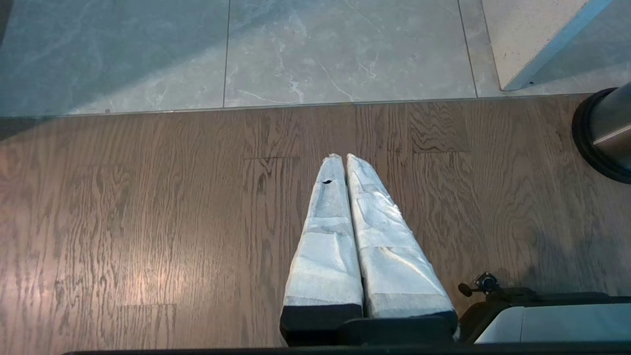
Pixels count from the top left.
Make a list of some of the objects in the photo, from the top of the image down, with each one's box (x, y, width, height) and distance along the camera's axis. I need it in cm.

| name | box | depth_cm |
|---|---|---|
| white panel | [483, 0, 128, 90] | 68.2 |
| metal trash can | [572, 82, 59, 102] | 68.8 |

